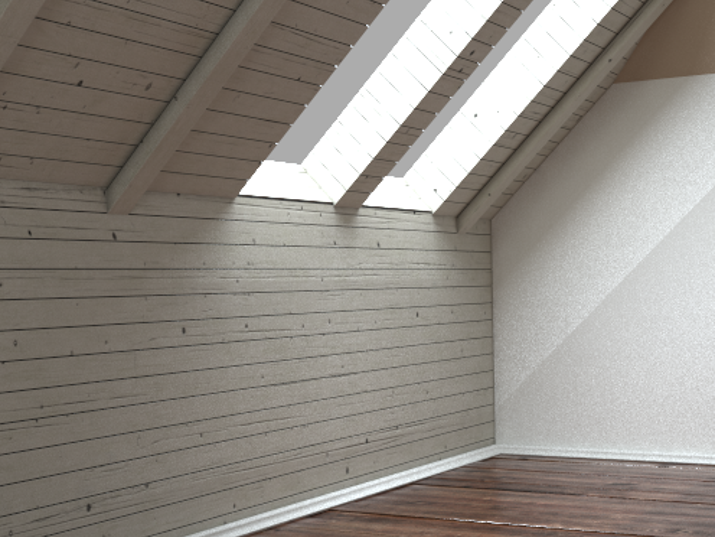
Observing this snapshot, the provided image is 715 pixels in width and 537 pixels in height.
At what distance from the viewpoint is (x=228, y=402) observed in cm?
317

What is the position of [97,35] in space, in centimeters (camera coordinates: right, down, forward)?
(-49, -43, 239)

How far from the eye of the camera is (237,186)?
3182 millimetres

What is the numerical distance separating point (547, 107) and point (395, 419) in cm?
113

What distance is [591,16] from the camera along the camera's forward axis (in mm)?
3928

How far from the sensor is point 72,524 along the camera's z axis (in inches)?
105

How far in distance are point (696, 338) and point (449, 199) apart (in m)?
0.96

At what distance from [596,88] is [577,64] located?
29 cm

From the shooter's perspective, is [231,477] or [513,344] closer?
[231,477]

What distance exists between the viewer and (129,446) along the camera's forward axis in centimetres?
283

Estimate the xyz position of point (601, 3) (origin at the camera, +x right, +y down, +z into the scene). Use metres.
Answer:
(0.74, -0.80, 3.91)

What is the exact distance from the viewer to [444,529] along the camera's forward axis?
3.20m

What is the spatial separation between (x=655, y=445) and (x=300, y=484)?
4.79 ft

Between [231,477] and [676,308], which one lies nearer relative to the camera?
[231,477]

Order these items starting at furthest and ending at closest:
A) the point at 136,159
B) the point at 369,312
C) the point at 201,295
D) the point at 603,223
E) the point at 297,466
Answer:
the point at 603,223 > the point at 369,312 > the point at 297,466 > the point at 201,295 > the point at 136,159

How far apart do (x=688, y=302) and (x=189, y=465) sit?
199cm

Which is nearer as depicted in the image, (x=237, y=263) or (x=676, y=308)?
(x=237, y=263)

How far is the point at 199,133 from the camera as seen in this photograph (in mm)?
2884

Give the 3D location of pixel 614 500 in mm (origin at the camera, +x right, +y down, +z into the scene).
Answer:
(730, 657, 3572)

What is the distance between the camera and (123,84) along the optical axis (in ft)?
8.40

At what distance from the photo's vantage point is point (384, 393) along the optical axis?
3.88 metres

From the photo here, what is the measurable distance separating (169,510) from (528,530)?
35.5 inches

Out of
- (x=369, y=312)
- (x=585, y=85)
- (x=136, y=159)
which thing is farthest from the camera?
(x=585, y=85)
